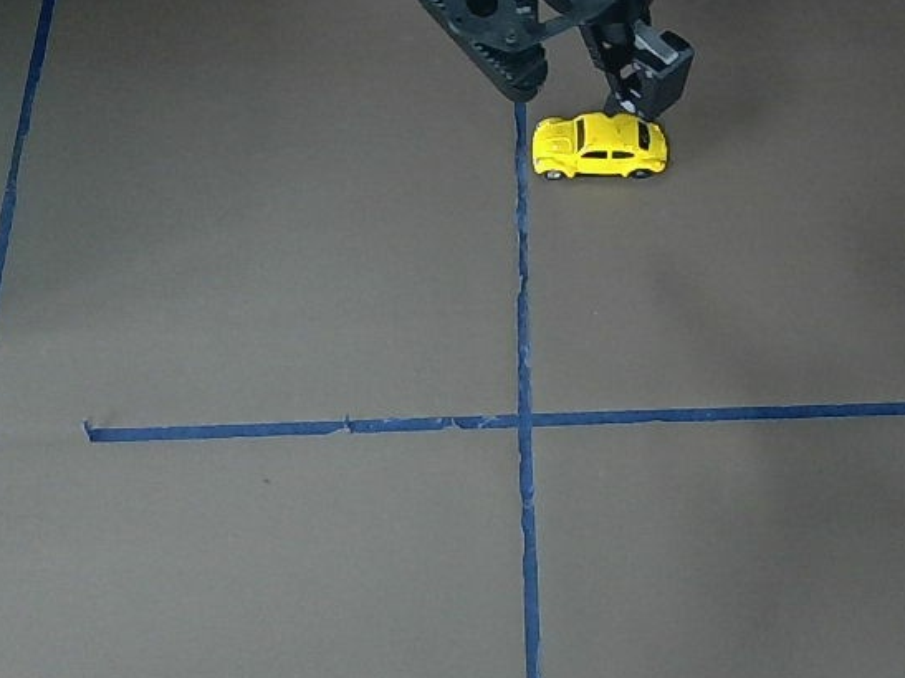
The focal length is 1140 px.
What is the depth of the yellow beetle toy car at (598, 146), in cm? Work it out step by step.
Opposite edges: (531, 149), (666, 144)
Real size ≈ 10.8 cm
Size in pixels = √((666 - 531)² + (149 - 144)²) = 135 px
Distance from the camera = focal length · real size / size in pixels = 1140 · 10.8 / 135 = 91.2 cm
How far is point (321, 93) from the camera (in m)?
0.94
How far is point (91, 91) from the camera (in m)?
0.93
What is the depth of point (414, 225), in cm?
89.2
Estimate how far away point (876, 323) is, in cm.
87.8
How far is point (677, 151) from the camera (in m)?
0.93
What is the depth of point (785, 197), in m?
0.92
